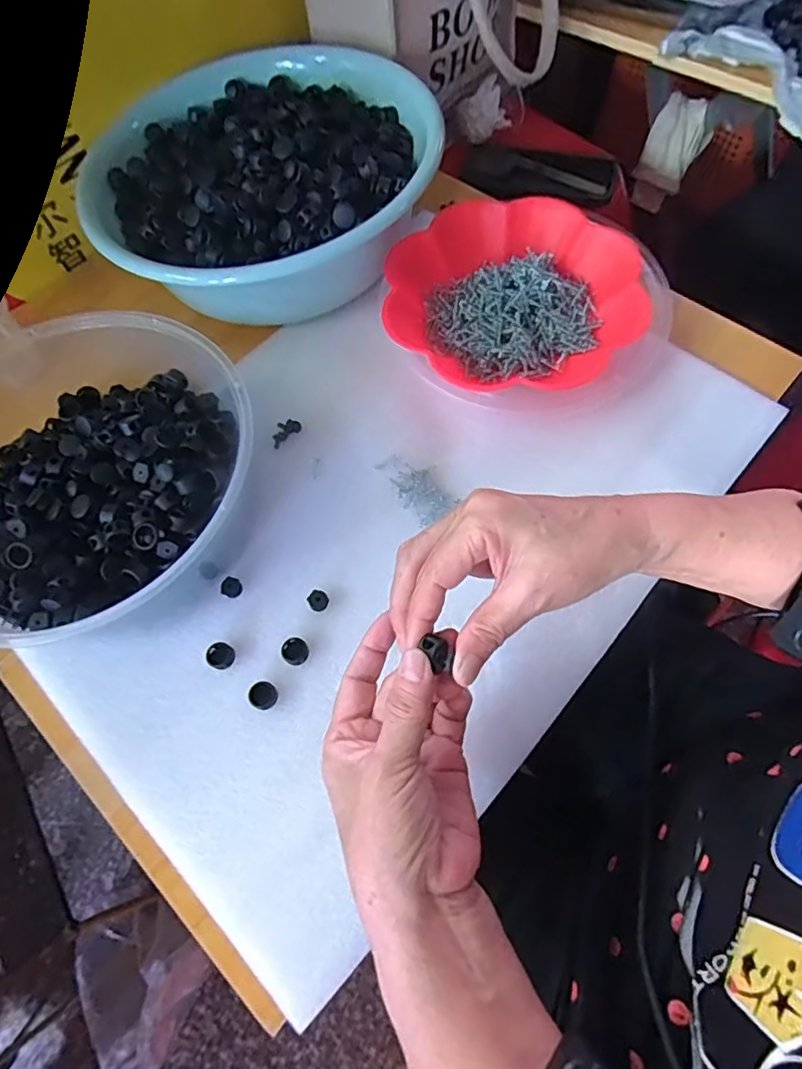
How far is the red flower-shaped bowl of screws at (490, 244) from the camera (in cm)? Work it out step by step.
Endpoints: (382, 304), (652, 304)
Actual span ≈ 22.7 cm
Span in the image = 652 - 382 = 270 px
Focal length ≈ 560 px
Distance from the camera = focal length · actual span / span in the image = 560 · 22.7 / 270 = 47.1 cm
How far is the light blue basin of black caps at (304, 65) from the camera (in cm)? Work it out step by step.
Endpoints: (78, 172), (436, 172)
Actual span ≈ 31.4 cm
Span in the image = 436 - 78 = 358 px
Distance from the camera = focal length · actual span / span in the image = 560 · 31.4 / 358 = 49.1 cm
